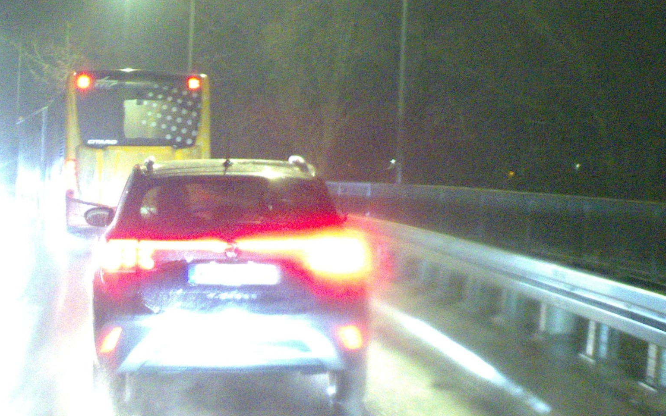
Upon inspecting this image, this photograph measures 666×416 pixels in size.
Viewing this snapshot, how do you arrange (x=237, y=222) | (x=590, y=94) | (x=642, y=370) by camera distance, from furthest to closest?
(x=590, y=94) > (x=642, y=370) > (x=237, y=222)

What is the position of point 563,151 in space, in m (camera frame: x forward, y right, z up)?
(31.18, 4.83, 1.18)

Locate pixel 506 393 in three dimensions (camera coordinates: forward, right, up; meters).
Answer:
(9.70, 1.13, -1.21)

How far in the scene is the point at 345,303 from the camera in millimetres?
8317

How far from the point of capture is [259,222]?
823 cm

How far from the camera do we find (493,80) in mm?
33436

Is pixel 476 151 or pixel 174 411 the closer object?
pixel 174 411

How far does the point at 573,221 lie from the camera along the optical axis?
21.1 metres

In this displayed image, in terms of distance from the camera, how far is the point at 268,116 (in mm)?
8301

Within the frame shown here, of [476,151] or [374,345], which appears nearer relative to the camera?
[374,345]

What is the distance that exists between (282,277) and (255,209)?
15.9 inches

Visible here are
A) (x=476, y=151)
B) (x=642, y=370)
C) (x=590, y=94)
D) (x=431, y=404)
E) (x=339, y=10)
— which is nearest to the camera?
(x=431, y=404)

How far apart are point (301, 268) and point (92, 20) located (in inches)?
2055

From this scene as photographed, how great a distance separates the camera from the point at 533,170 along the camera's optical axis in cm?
3179

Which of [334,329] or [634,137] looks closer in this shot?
[334,329]

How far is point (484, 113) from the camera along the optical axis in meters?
31.5

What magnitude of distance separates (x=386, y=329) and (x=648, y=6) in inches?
1053

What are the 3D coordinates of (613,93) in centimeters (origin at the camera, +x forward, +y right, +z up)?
(3173, 600, 244)

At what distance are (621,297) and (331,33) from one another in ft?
99.8

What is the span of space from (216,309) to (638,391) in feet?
9.29

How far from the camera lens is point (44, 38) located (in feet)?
190

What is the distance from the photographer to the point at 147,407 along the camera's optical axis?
820 cm

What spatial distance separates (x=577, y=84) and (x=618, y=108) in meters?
1.31
